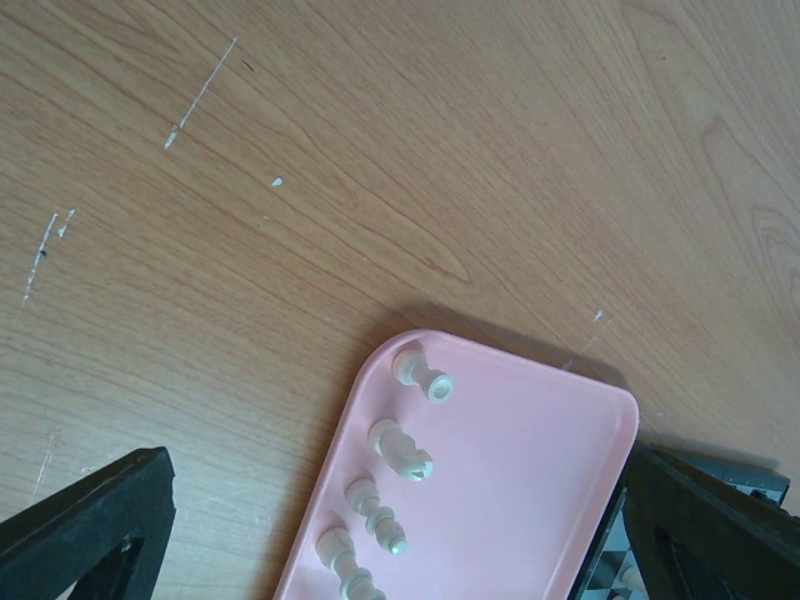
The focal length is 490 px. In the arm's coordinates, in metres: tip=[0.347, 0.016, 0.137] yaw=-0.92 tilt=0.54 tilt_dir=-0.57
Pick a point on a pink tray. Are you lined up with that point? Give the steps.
Pink tray: at (529, 444)
Where the gripper would land: (250, 320)
Offset right in the picture ≈ 0.159 m
Offset up in the picture ≈ -0.101 m
Picture right, in the arm's axes = (cos(yaw), sin(yaw)) = (cos(-0.92), sin(-0.92)) = (0.606, -0.796)
Picture up, in the arm's axes = (-sin(yaw), cos(yaw)) = (0.796, 0.606)
Move = offset right * picture right + offset up * picture up = 0.159 * (0.606, -0.796) + (-0.101) * (0.796, 0.606) = (0.016, -0.188) m
Goal = tip + move = (0.347, 0.016) + (0.016, -0.188) = (0.363, -0.172) m
Length of the move = sqrt(0.016^2 + (-0.188)^2) = 0.189 m
Lined up (within 0.02 m)? 0.189 >= 0.02, so no
